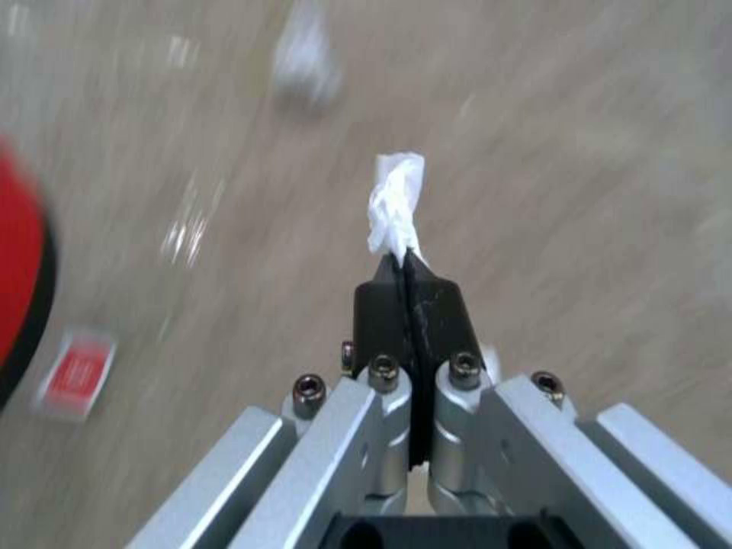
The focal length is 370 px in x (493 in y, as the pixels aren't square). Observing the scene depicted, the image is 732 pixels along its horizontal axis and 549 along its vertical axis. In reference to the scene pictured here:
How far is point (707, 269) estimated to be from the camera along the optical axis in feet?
1.22

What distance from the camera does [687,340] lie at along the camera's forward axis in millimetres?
339

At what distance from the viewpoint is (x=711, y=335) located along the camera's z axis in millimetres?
340

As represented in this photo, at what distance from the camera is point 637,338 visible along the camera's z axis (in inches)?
13.44

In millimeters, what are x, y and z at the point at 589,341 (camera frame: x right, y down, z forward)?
(205, 48, 342)

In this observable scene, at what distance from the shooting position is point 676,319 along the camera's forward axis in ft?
1.15

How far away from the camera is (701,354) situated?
33.2 cm

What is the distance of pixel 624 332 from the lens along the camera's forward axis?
1.131ft

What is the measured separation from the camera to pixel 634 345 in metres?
0.34

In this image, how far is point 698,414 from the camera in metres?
0.31
